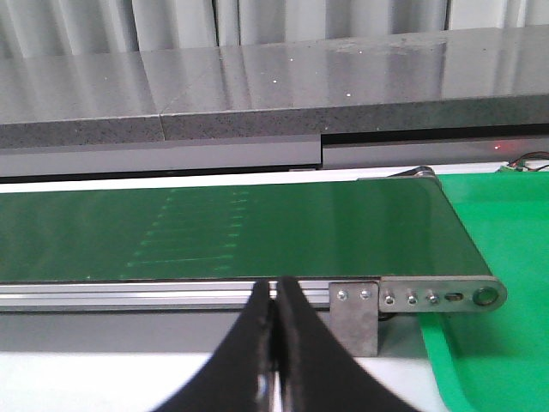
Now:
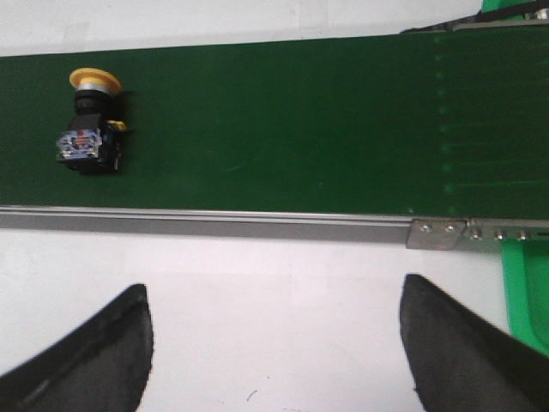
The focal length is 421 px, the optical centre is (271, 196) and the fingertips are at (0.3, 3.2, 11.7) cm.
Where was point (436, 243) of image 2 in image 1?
[359, 333]
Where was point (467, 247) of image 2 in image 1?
[394, 352]
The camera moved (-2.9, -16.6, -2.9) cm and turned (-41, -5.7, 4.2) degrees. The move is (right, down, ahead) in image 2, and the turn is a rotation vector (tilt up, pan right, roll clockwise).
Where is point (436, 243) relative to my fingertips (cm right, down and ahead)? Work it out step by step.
Match in image 1: (359, 333)
Lens distortion: small
Corrected for the turn = (359, 333) rotated by (41, 5.7, -4.2) degrees = (408, 8)
Parallax in y = 8 - 243 = -235 px
Pixels from centre = 8 - 196 = -188 px
Depth = (focal length * move down - pixels from centre * move ahead) / parallax = (421 * (-16.6) - (-188) * (-2.9)) / (-235) = (-6988.6 - 545.2) / (-235) = -7533.8 / (-235) = 32.1 cm
Right of the camera ~ 12.4 cm
Down from the camera ~ 3.6 cm
From the fingertips = (right, down, depth) - fingertips = (12.4, 3.6, 32.1) - (0.3, 3.2, 11.7) = (12.1, 0.4, 20.4) cm
Between the fingers? no
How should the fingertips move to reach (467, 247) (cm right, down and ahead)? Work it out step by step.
Match in image 1: (394, 352)
Lens distortion: small
Corrected for the turn = (394, 352) rotated by (41, 5.7, -4.2) degrees = (444, 25)
Parallax in y = 25 - 247 = -222 px
Pixels from centre = 25 - 196 = -171 px
Depth = (focal length * move down - pixels from centre * move ahead) / parallax = (421 * (-16.6) - (-171) * (-2.9)) / (-222) = (-6988.6 - 495.9) / (-222) = -7484.5 / (-222) = 33.7 cm
Right of the camera ~ 15.5 cm
Down from the camera ~ 4.1 cm
From the fingertips = (right, down, depth) - fingertips = (15.5, 4.1, 33.7) - (0.3, 3.2, 11.7) = (15.2, 0.9, 22.0) cm
Between the fingers? no
